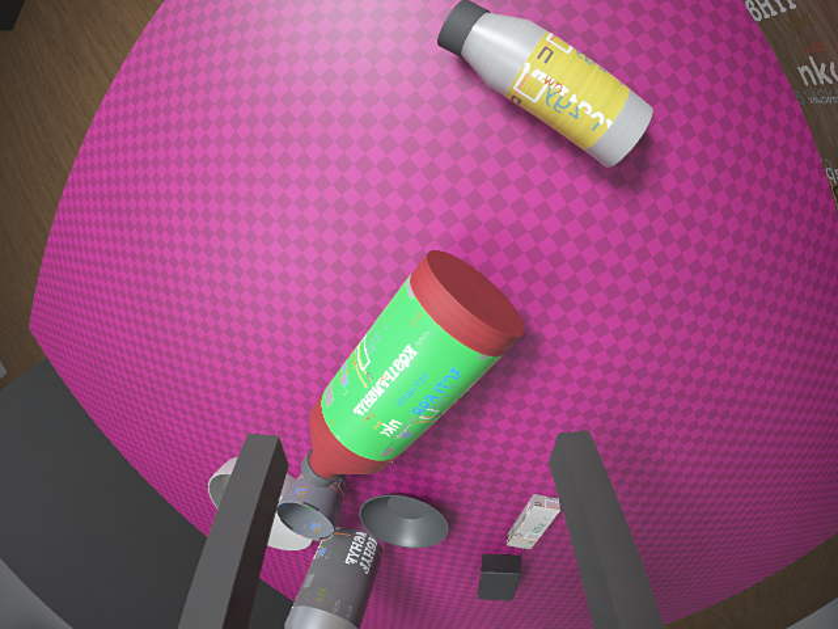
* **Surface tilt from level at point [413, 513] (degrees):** 2
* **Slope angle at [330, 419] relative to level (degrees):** 39
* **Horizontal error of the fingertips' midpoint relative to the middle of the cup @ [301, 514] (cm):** 20.5
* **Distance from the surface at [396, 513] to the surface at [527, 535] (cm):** 12.3
